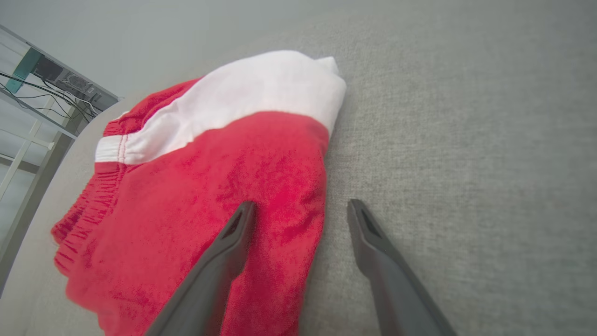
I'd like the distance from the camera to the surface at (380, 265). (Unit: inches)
about 2.8 in
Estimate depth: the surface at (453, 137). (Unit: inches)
about 3.6 in
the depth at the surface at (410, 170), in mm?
about 94 mm
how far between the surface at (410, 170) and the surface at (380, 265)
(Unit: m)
about 0.043 m
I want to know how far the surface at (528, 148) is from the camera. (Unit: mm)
about 76 mm
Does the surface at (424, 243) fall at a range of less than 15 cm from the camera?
yes
